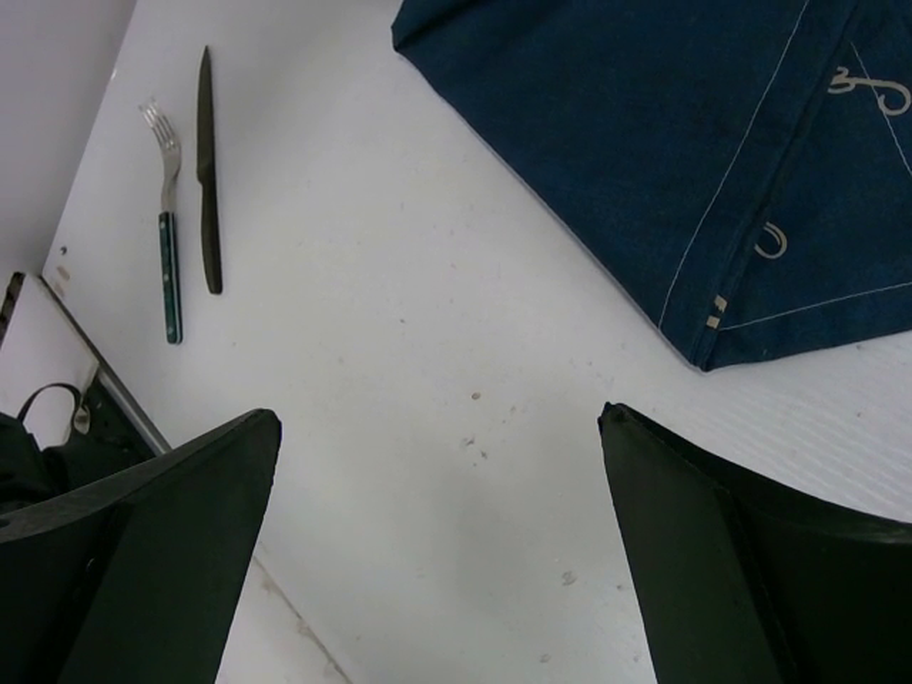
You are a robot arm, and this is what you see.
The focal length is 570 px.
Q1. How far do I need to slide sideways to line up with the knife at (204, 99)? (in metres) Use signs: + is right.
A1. -0.208

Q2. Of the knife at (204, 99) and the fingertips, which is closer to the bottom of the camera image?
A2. the fingertips

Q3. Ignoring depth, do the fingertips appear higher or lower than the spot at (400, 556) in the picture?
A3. higher

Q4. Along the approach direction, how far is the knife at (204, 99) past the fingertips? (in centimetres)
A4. 38.4

